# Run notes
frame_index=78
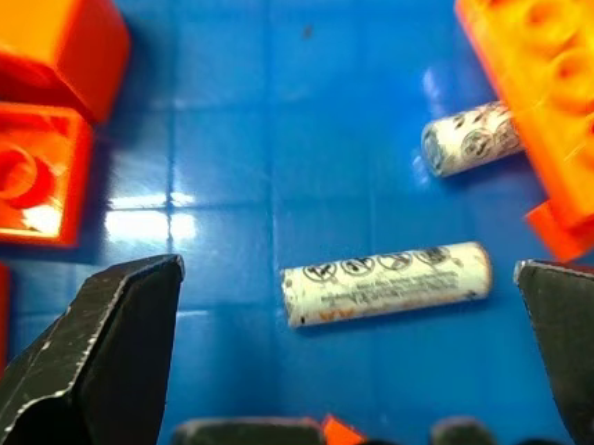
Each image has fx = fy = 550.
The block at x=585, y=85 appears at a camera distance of 11.7 cm.
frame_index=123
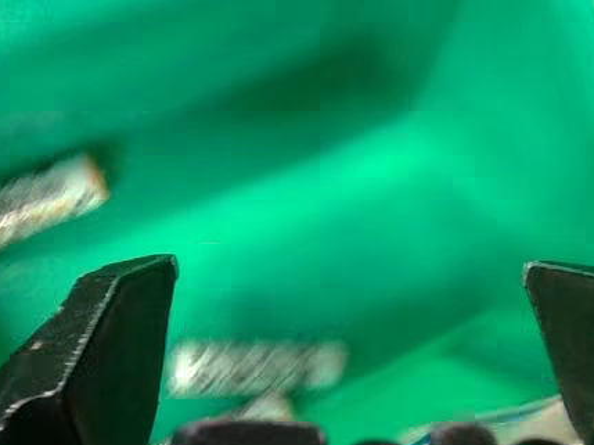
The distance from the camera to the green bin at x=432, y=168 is 16.8 cm.
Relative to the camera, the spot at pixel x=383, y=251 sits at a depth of 16.6 cm.
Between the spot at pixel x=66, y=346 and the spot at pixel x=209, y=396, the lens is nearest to the spot at pixel x=66, y=346.
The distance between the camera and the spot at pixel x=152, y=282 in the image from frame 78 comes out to 8.6 cm.
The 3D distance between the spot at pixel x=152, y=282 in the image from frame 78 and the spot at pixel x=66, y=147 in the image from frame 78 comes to 5.5 cm.
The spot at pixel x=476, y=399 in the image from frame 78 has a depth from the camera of 12.1 cm.
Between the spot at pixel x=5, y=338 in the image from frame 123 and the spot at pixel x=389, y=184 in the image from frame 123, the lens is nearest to the spot at pixel x=5, y=338 in the image from frame 123.
